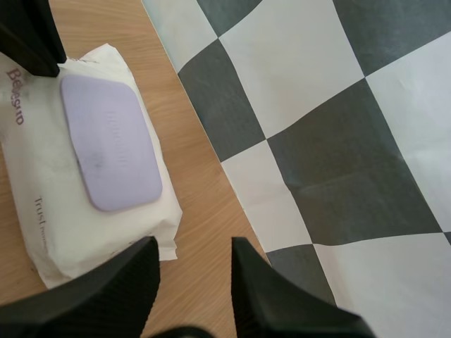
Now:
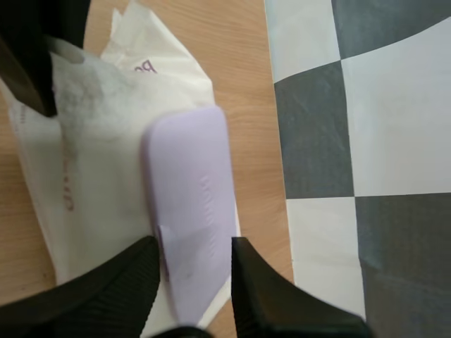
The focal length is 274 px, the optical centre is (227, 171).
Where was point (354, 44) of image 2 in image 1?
[222, 22]
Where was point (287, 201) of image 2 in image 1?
[221, 164]
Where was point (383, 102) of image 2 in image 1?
[258, 60]
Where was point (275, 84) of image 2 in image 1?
[178, 74]
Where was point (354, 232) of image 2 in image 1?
[275, 165]
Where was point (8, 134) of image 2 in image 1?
out of view
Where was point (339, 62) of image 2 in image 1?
[217, 40]
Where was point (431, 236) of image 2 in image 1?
[318, 144]
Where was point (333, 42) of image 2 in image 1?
[208, 25]
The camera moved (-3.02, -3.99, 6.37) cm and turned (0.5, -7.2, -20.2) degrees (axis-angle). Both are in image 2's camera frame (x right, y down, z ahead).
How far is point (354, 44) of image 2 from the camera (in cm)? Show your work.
Same point in image 1: (222, 22)
Lens distortion: small
Corrected for the turn = (222, 22) rotated by (-0.5, 7.2, 20.2) degrees = (308, 36)
Shift in x = 308 - 354 = -46 px
Pixels from centre = 308 - 227 = 81 px
Depth = (focal length * move right - pixels from centre * move ahead) / shift = (274 * (-3.02) - 81 * 6.37) / (-46) = (-827.48 - 515.97) / (-46) = -1343.45 / (-46) = 29.2 cm
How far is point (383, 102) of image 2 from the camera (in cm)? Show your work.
Same point in image 1: (258, 60)
Lens distortion: small
Corrected for the turn = (258, 60) rotated by (-0.5, 7.2, 20.2) degrees = (330, 83)
Shift in x = 330 - 383 = -53 px
Pixels from centre = 330 - 227 = 103 px
Depth = (focal length * move right - pixels from centre * move ahead) / shift = (274 * (-3.02) - 103 * 6.37) / (-53) = (-827.48 - 656.11) / (-53) = -1483.59 / (-53) = 28.0 cm
